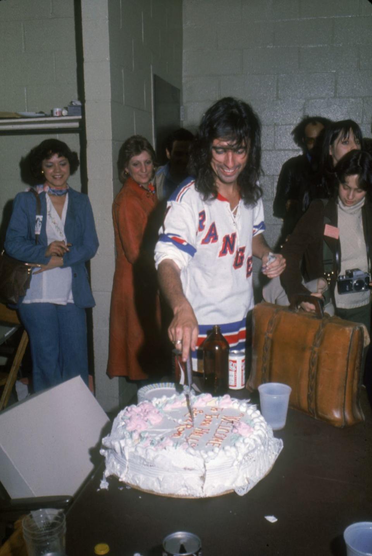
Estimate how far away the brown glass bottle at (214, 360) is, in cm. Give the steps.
Opposite edges: (216, 326), (216, 396)
Real size ≈ 24.0 cm
Size in pixels = 396 − 326 = 70 px
Focal length ≈ 500 px
Depth = focal length × real size / size in pixels = 500 × 24.0 / 70 = 171.4 cm
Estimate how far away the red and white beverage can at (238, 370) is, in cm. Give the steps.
Opposite edges: (236, 350), (236, 390)
Real size ≈ 13.5 cm
Size in pixels = 390 − 350 = 40 px
Depth = focal length × real size / size in pixels = 500 × 13.5 / 40 = 168.8 cm
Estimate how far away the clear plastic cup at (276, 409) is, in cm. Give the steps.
Opposite edges: (274, 382), (274, 431)
Real size ≈ 14.1 cm
Size in pixels = 431 − 382 = 49 px
Depth = focal length × real size / size in pixels = 500 × 14.1 / 49 = 143.9 cm
